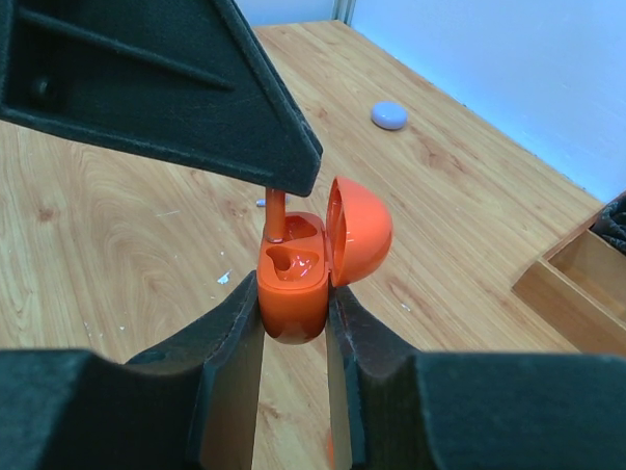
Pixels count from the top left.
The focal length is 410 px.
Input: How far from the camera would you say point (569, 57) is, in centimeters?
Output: The camera sees point (569, 57) at a depth of 52.5 centimeters.
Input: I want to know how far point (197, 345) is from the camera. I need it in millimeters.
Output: Looking through the camera, point (197, 345) is about 82 millimeters away.
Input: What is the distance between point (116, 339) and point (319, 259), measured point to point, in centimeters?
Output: distance from point (116, 339) to point (319, 259) is roughly 23.9 centimeters
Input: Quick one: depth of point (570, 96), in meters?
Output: The camera is separated from point (570, 96) by 0.540 meters.
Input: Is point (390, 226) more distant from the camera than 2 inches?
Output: yes
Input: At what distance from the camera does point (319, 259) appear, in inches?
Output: In camera coordinates, point (319, 259) has a depth of 4.6 inches.
